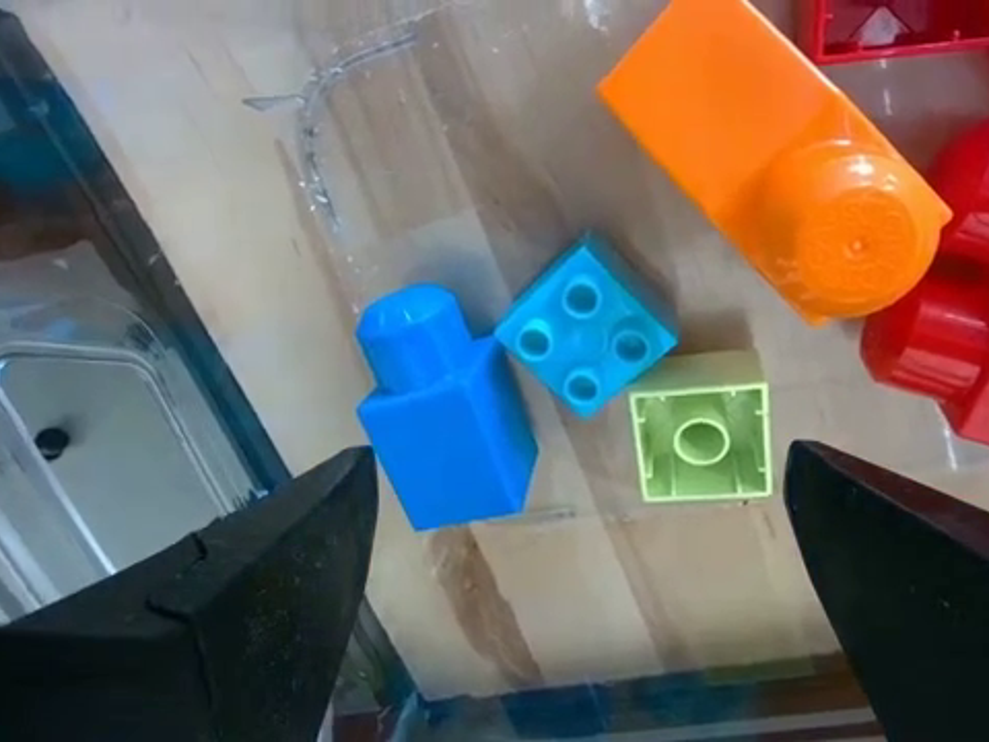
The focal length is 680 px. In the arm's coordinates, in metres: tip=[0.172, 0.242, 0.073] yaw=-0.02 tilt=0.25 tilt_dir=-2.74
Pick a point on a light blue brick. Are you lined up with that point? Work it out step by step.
Light blue brick: pixel (584, 326)
Where the gripper would land: (634, 346)
Error right in the picture ≈ -0.012 m
Error up in the picture ≈ 0.003 m
Picture right, in the arm's axes = (cos(yaw), sin(yaw)) = (cos(-0.02), sin(-0.02)) = (1.000, -0.020)
Picture up, in the arm's axes = (-sin(yaw), cos(yaw)) = (0.020, 1.000)
Move = error right × picture right + error up × picture up = -0.012 × (1.000, -0.020) + 0.003 × (0.020, 1.000) = (-0.012, 0.003) m
Goal = tip + move = (0.172, 0.242) + (-0.012, 0.003) = (0.160, 0.245) m
Distance to move = √((-0.012)² + 0.003²) = 0.012 m
Lined up (within 0.02 m)? 0.012 < 0.02, so yes
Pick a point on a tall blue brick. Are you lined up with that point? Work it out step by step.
Tall blue brick: pixel (439, 425)
Where the gripper would land: (634, 346)
Error right in the picture ≈ -0.046 m
Error up in the picture ≈ -0.022 m
Picture right, in the arm's axes = (cos(yaw), sin(yaw)) = (cos(-0.02), sin(-0.02)) = (1.000, -0.020)
Picture up, in the arm's axes = (-sin(yaw), cos(yaw)) = (0.020, 1.000)
Move = error right × picture right + error up × picture up = -0.046 × (1.000, -0.020) + (-0.022) × (0.020, 1.000) = (-0.046, -0.021) m
Goal = tip + move = (0.172, 0.242) + (-0.046, -0.021) = (0.126, 0.221) m
Distance to move = √((-0.046)² + (-0.021)²) = 0.051 m
Lined up (within 0.02 m)? 0.051 ≥ 0.02, so no
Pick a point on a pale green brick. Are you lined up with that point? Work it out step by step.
Pale green brick: pixel (699, 442)
Where the gripper would land: (634, 346)
Error right in the picture ≈ 0.018 m
Error up in the picture ≈ -0.026 m
Picture right, in the arm's axes = (cos(yaw), sin(yaw)) = (cos(-0.02), sin(-0.02)) = (1.000, -0.020)
Picture up, in the arm's axes = (-sin(yaw), cos(yaw)) = (0.020, 1.000)
Move = error right × picture right + error up × picture up = 0.018 × (1.000, -0.020) + (-0.026) × (0.020, 1.000) = (0.017, -0.026) m
Goal = tip + move = (0.172, 0.242) + (0.017, -0.026) = (0.189, 0.216) m
Distance to move = √(0.017² + (-0.026)²) = 0.031 m
Lined up (within 0.02 m)? 0.031 ≥ 0.02, so no
